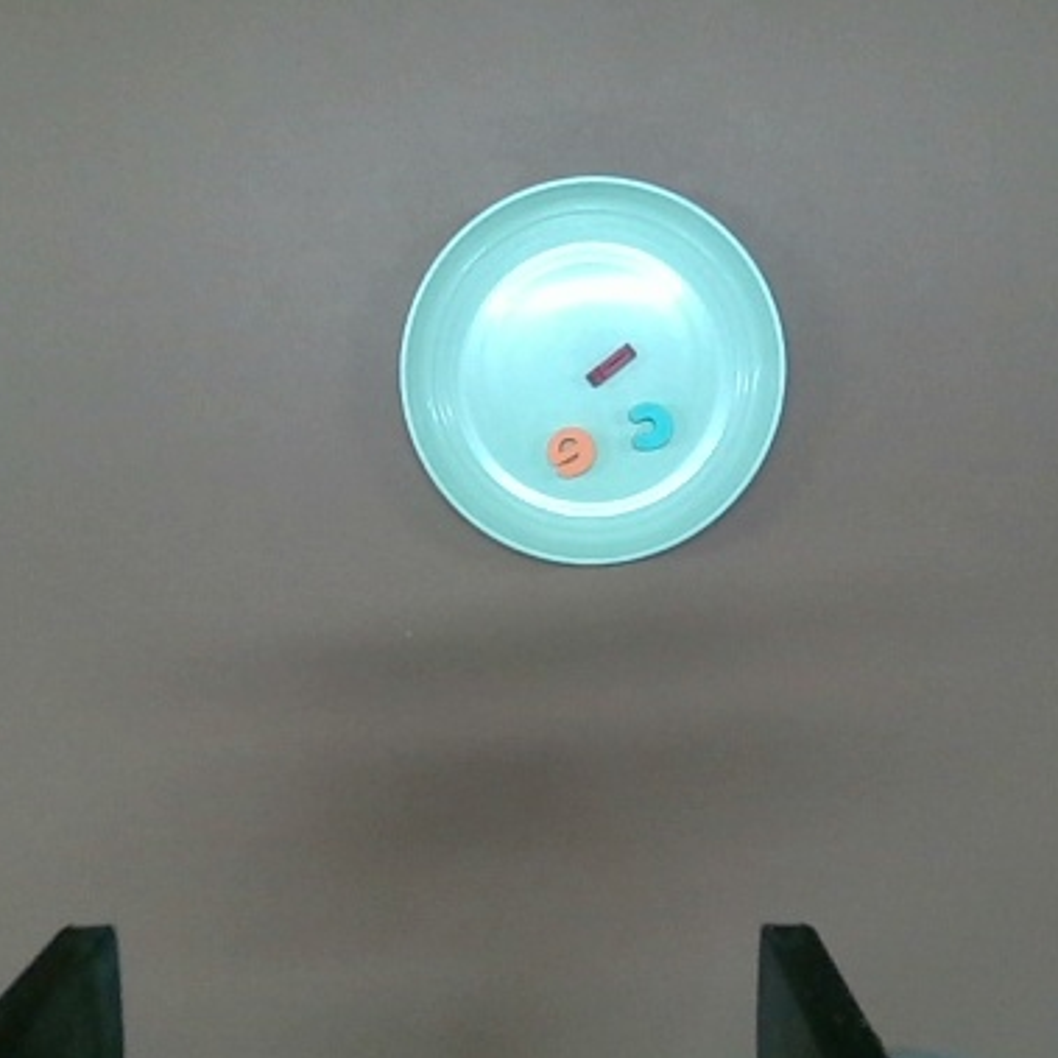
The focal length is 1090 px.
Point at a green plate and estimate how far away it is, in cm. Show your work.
Pixel: (593, 367)
Opposite edges: (456, 506), (730, 232)
Size in pixels = sqrt((730 - 456)^2 + (506 - 232)^2) = 387 px
Physical size: about 19.8 cm
Depth = focal length * physical size / size in pixels = 1090 * 19.8 / 387 = 55.8 cm
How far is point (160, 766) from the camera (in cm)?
61.8
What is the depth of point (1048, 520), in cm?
58.4
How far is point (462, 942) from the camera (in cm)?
62.7
